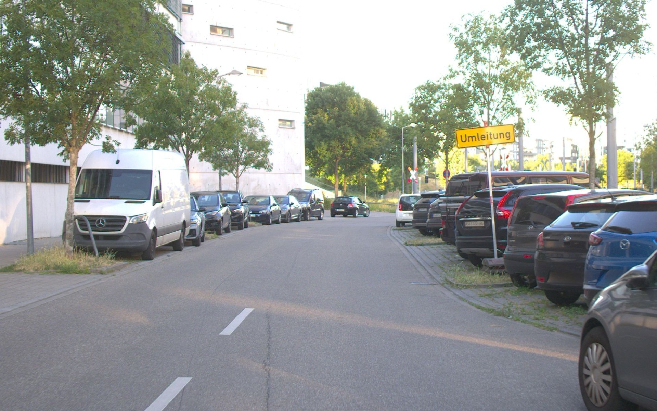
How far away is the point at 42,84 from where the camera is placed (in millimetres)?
23140

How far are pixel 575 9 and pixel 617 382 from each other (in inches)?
573

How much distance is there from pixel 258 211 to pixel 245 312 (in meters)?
41.7

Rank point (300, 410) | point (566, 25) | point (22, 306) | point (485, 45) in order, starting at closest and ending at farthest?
1. point (300, 410)
2. point (22, 306)
3. point (566, 25)
4. point (485, 45)

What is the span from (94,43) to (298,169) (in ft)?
172

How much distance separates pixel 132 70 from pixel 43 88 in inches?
82.1

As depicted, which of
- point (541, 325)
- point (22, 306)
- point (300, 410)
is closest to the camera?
point (300, 410)

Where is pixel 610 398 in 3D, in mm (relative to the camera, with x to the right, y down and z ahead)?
(1869, 1289, 7704)

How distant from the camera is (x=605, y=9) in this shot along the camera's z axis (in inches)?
881

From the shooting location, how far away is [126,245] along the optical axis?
25499 mm

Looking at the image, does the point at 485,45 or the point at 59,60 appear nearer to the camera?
the point at 59,60

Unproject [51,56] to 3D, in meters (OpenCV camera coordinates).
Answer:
(-5.22, -2.73, 22.23)

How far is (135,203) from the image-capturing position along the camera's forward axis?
26095 millimetres

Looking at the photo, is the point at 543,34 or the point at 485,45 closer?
the point at 543,34

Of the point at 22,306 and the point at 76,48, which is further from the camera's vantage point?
the point at 76,48

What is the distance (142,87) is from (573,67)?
28.8 feet

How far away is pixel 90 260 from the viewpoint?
74.5 ft

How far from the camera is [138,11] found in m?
22.4

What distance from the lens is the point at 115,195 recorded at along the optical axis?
26262 mm

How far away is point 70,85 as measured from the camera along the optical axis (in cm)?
2332

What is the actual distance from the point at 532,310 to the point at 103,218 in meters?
12.7

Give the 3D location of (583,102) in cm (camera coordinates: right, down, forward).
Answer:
(462, -176, 2107)

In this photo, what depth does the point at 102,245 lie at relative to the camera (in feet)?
83.6
